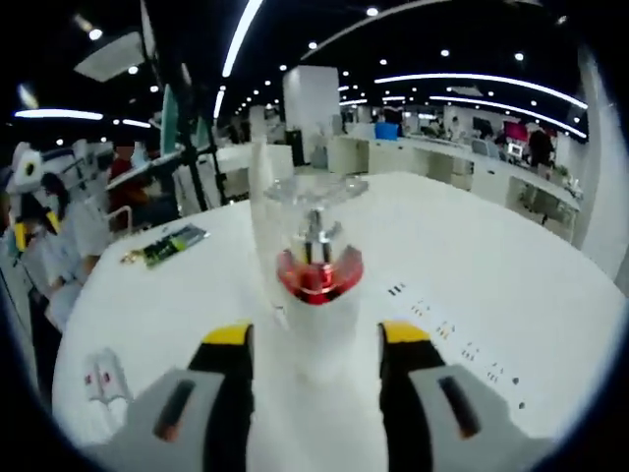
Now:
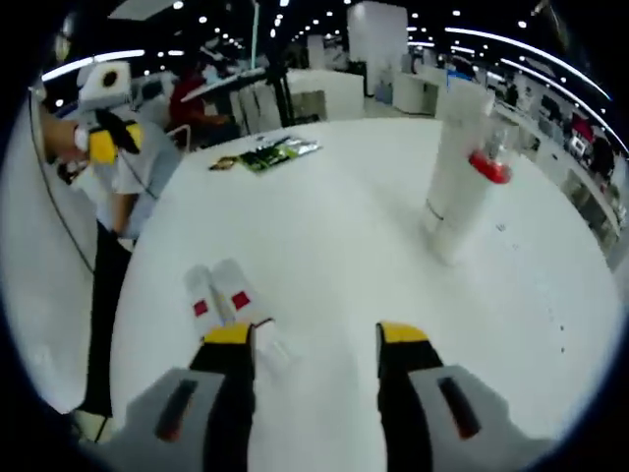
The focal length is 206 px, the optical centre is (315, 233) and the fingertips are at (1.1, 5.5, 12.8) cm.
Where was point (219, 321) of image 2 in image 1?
[98, 391]
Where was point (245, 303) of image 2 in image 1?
[109, 380]
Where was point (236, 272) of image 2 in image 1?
[109, 357]
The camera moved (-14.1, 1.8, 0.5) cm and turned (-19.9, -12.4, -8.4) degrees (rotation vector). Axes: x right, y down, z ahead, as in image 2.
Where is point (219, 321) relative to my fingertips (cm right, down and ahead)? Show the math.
Match in image 1: (98, 391)
Lens distortion: too large to triangulate
Depth by eye ≈ 15.2 cm
Right of the camera ≈ -8.3 cm
Down from the camera ≈ 7.5 cm
From the fingertips = (right, down, depth) - fingertips = (-8.3, 7.5, 15.2) - (1.1, 5.5, 12.8) = (-9.4, 2.0, 2.4) cm
If I closed now, would that point be between the fingertips? no
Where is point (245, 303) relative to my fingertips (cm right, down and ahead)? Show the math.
Match in image 1: (109, 380)
Lens distortion: too large to triangulate
Depth by eye ≈ 16.1 cm
Right of the camera ≈ -6.0 cm
Down from the camera ≈ 5.9 cm
From the fingertips = (right, down, depth) - fingertips = (-6.0, 5.9, 16.1) - (1.1, 5.5, 12.8) = (-7.1, 0.4, 3.3) cm
If I closed now, would that point be between the fingertips? no
